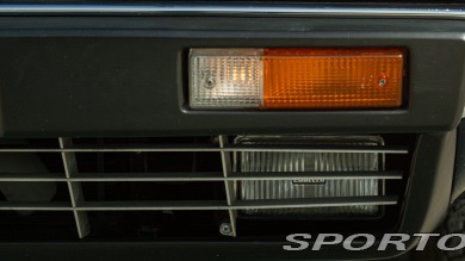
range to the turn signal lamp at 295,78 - 1.5 m
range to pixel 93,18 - 1.5 m
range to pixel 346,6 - 1.5 m
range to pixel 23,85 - 1.5 m
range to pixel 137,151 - 1.6 m
